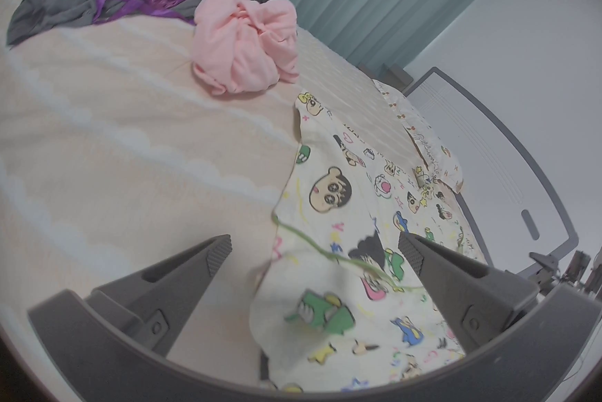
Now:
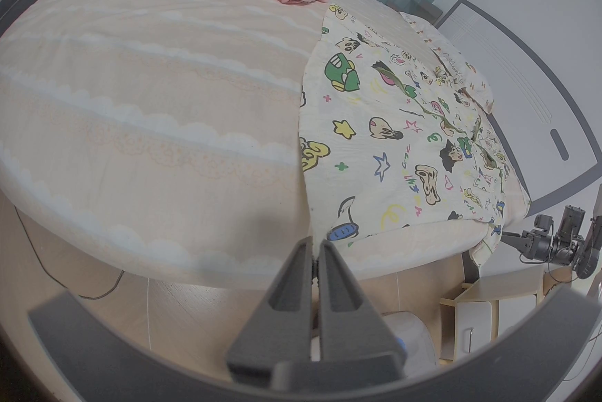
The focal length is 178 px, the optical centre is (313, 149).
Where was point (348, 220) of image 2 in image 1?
out of view
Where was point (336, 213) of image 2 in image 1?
out of view
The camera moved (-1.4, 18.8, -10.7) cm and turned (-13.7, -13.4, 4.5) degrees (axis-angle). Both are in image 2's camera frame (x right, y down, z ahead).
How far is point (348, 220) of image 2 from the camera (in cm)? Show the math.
Same point in image 1: out of view, so can't triangulate
Depth ≈ 11.4 cm
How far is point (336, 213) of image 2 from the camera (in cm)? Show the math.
Same point in image 1: out of view, so can't triangulate
Depth ≈ 11.3 cm
